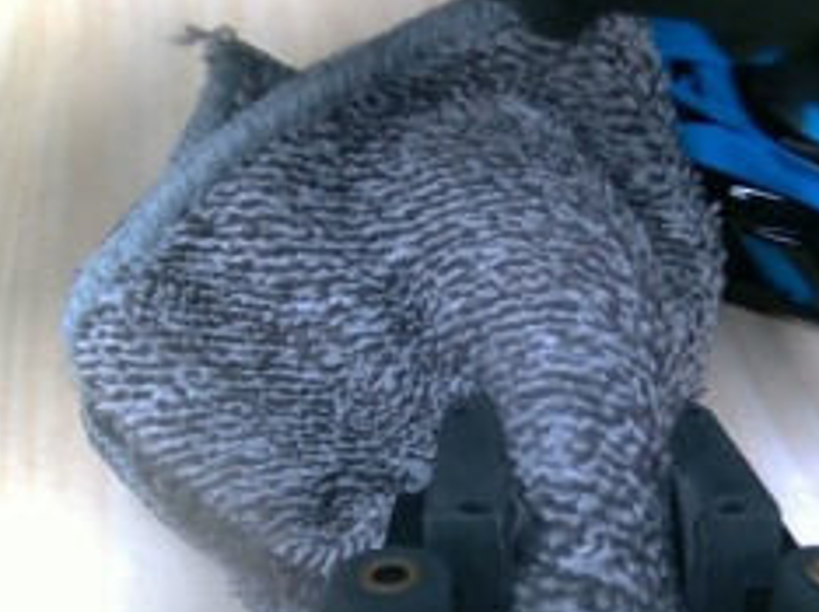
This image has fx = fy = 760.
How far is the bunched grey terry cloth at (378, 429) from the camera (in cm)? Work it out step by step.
Physical size ~ 7.6 cm
Endpoints: (102, 452), (688, 405)
Size in the image = sqrt((688 - 102)**2 + (452 - 405)**2) = 588 px
Distance from the camera = focal length * physical size / size in the image = 760 * 7.6 / 588 = 9.8 cm
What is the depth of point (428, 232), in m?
0.10
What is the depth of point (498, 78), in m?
0.10
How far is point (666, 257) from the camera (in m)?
0.10
